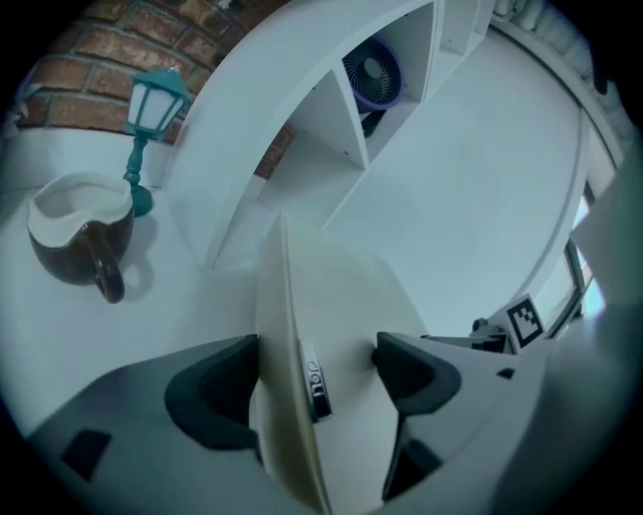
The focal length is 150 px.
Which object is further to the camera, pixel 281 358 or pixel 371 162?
pixel 371 162

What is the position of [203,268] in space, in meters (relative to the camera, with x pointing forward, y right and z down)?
(0.158, -0.144, 0.012)

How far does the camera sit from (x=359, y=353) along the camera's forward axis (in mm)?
80

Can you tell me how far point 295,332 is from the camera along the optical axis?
67mm

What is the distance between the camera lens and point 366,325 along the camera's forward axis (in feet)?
0.316

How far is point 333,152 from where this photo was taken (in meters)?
0.325

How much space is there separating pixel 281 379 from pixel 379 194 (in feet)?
1.789

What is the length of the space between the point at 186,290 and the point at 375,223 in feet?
1.692

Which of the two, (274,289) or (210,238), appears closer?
(274,289)

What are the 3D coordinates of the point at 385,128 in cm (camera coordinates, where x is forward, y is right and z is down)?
(27.5, 14.9, -30.5)

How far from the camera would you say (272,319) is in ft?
0.261

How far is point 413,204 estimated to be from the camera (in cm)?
44.6

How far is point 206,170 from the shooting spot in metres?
0.132

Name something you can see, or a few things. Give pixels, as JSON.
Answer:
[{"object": "panel", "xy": [342, 293]}]

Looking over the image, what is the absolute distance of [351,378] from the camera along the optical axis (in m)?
0.067

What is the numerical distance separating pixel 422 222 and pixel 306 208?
38.0cm

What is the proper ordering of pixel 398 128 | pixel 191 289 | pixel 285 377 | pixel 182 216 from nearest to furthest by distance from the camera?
pixel 285 377 < pixel 191 289 < pixel 182 216 < pixel 398 128

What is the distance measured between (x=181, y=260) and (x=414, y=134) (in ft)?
2.321
